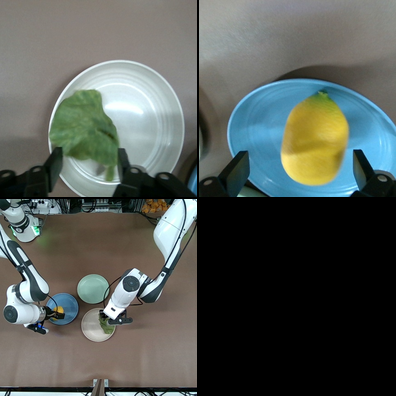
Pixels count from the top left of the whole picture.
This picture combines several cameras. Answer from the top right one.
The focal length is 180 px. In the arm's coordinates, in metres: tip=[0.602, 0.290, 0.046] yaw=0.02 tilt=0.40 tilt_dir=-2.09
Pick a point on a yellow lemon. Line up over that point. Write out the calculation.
Yellow lemon: pixel (314, 138)
Spot straight below the gripper: (301, 152)
Gap right in the image ≈ 0.012 m
Gap up in the image ≈ 0.021 m
Image right, in the arm's axes = (cos(yaw), sin(yaw)) = (cos(0.02), sin(0.02)) = (1.000, 0.020)
Image up, in the arm's axes = (-sin(yaw), cos(yaw)) = (-0.020, 1.000)
Move = gap right × image right + gap up × image up = 0.012 × (1.000, 0.020) + 0.021 × (-0.020, 1.000) = (0.012, 0.021) m
Goal = tip + move = (0.602, 0.290) + (0.012, 0.021) = (0.614, 0.311) m
Length of the move = √(0.012² + 0.021²) = 0.024 m
Lined up to begin with (within 0.02 m)? 0.024 ≥ 0.02, so no
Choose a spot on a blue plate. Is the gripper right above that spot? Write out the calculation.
Blue plate: pixel (252, 123)
Spot straight below the gripper: (301, 152)
Gap right in the image ≈ -0.075 m
Gap up in the image ≈ -0.010 m (measured in the arm's xy plane; from this camera angle, the point appears above the landing spot)
Image right, in the arm's axes = (cos(yaw), sin(yaw)) = (cos(0.02), sin(0.02)) = (1.000, 0.020)
Image up, in the arm's axes = (-sin(yaw), cos(yaw)) = (-0.020, 1.000)
Move = gap right × image right + gap up × image up = -0.075 × (1.000, 0.020) + (-0.010) × (-0.020, 1.000) = (-0.075, -0.011) m
Goal = tip + move = (0.602, 0.290) + (-0.075, -0.011) = (0.527, 0.279) m
Length of the move = √((-0.075)² + (-0.011)²) = 0.076 m
Lined up (within 0.02 m)? 0.076 ≥ 0.02, so no
